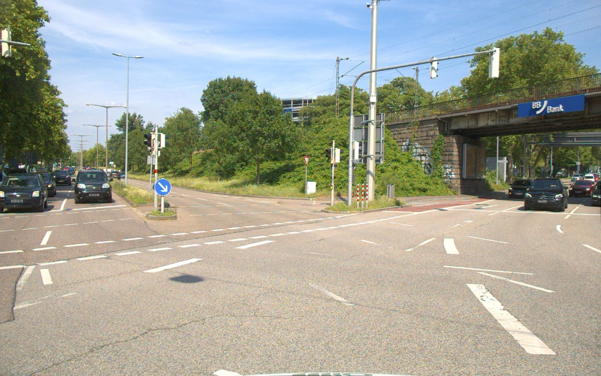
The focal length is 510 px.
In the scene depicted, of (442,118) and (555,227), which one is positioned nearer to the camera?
(555,227)

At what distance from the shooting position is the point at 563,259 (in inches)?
393

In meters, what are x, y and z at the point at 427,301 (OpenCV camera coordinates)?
(1.55, 1.41, 6.40)

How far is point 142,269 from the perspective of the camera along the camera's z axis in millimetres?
8701

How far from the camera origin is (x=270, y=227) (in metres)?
15.3

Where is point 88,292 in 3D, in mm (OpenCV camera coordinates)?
(-2999, 1413, 6997)

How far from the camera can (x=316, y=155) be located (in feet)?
157

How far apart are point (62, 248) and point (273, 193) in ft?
90.2

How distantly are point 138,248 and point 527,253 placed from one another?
8.34m

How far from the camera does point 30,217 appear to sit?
1887 centimetres

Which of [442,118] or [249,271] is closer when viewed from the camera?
[249,271]

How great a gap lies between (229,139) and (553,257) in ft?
117

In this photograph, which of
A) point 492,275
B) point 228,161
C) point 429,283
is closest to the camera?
point 429,283

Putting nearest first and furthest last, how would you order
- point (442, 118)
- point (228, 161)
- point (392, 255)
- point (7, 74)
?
point (392, 255) < point (7, 74) < point (442, 118) < point (228, 161)

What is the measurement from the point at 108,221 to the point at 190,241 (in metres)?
6.11

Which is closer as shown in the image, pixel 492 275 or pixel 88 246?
pixel 492 275

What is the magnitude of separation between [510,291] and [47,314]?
597 cm

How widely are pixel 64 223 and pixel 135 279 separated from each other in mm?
9871

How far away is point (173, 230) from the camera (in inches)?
570

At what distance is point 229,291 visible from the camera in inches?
276

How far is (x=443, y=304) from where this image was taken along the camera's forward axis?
6.22m

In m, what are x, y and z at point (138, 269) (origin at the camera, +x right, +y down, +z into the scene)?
(-2.87, 1.38, 8.71)

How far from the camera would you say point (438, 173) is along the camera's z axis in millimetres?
42716
